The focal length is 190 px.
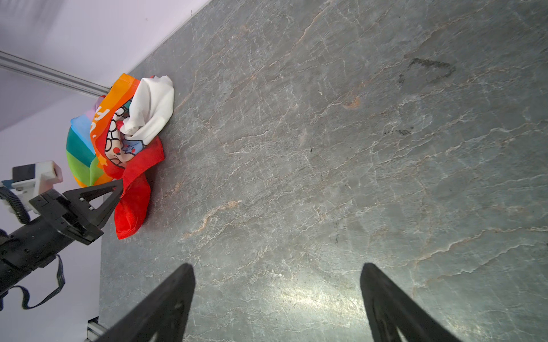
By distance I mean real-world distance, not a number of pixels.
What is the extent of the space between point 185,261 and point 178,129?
26.4 centimetres

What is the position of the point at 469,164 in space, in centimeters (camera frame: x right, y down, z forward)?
(18.3, -0.1, 18.2)

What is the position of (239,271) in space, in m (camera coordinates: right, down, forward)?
(-0.061, 0.163, 0.312)

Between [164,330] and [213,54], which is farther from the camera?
[213,54]

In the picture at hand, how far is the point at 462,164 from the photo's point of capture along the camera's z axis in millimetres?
185

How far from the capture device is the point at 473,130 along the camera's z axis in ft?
0.600

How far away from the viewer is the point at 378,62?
23.1 cm

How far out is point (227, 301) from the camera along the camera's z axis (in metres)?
0.320

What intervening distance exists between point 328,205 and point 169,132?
398 mm

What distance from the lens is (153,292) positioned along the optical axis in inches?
2.84

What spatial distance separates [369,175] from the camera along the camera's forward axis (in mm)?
226

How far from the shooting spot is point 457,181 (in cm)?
18.6

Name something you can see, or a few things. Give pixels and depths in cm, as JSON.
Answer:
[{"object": "jacket", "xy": [122, 89], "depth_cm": 43.4}]

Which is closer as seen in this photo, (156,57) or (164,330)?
(164,330)

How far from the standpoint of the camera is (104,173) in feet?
1.398

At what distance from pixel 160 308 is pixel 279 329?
0.867 ft

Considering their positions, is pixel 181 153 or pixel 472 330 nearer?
pixel 472 330

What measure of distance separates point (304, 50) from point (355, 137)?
147 mm
